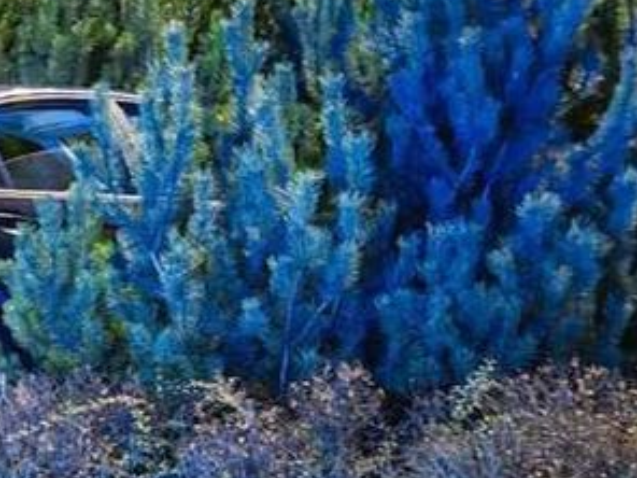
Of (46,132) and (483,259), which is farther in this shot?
(46,132)

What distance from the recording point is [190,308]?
562 centimetres

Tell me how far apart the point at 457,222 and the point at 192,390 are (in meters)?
1.12

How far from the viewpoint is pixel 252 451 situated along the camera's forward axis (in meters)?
4.90

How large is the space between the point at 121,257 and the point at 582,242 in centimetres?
163

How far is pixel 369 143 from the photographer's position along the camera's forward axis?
5674mm

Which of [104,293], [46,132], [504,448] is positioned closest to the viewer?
[504,448]

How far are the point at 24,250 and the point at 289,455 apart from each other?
1.38 metres

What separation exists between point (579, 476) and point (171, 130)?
1.97m

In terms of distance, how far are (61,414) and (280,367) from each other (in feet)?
3.26

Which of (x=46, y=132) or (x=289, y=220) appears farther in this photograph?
(x=46, y=132)

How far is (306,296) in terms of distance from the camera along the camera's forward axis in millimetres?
5699

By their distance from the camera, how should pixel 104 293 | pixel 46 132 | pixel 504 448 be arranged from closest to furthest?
1. pixel 504 448
2. pixel 104 293
3. pixel 46 132

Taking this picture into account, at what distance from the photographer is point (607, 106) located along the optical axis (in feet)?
20.9

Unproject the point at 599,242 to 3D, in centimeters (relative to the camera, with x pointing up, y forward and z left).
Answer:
(-1, 579, -96)

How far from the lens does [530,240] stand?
228 inches

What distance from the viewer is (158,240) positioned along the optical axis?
5759mm

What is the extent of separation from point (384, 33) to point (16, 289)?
170 cm

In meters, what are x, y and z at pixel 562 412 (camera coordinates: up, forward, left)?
(-0.51, 4.93, -0.72)

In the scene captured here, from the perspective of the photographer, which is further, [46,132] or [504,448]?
[46,132]

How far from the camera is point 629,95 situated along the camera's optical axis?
6054mm

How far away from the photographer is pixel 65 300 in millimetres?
5719

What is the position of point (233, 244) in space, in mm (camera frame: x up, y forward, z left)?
(-19, 5729, 301)
